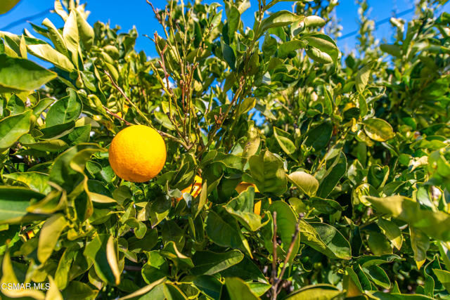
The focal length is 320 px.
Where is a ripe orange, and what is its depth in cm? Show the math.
Position in the image: (137, 153)
Edge pixels: (114, 172), (159, 135)
Size in pixels = sqrt((159 - 114)**2 + (172 - 135)**2) = 58 px
Physical size ~ 7.1 cm
Depth = focal length * physical size / size in pixels = 320 * 7.1 / 58 = 39.2 cm
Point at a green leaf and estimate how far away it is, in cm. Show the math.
Position in the image: (72, 35)
Edge pixels: (70, 10), (75, 64)
Size in pixels = sqrt((75 - 70)**2 + (64 - 10)**2) = 54 px
Physical size ~ 8.6 cm
Depth = focal length * physical size / size in pixels = 320 * 8.6 / 54 = 51.0 cm
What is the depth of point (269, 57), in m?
0.47
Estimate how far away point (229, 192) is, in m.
0.41
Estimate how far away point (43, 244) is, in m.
0.27
